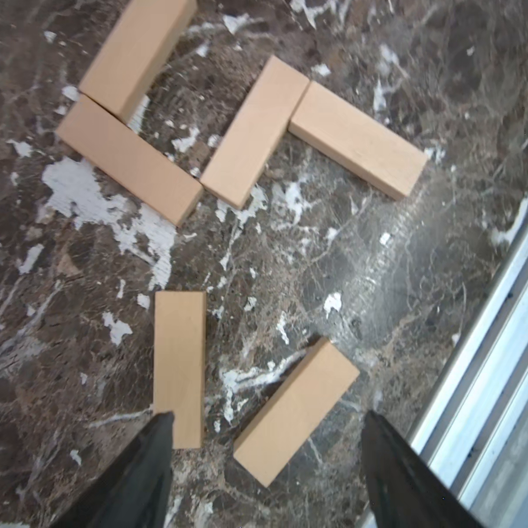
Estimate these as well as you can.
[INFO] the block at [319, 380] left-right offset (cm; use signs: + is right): 3
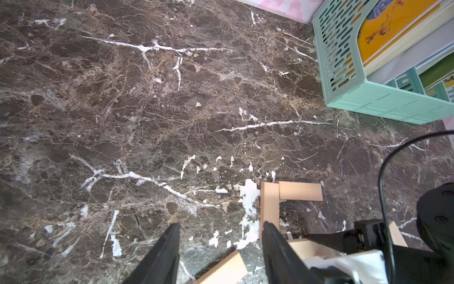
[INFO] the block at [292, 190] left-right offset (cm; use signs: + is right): 12
